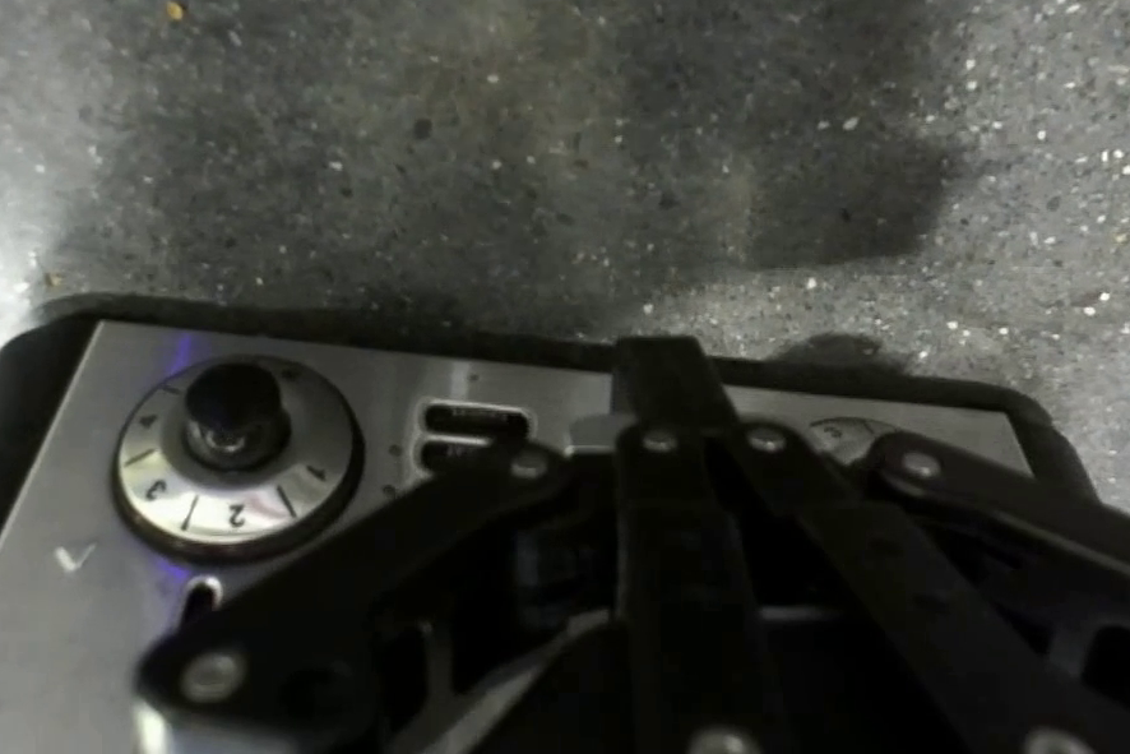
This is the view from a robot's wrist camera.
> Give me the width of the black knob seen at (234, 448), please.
Best guess: 2.0 centimetres.
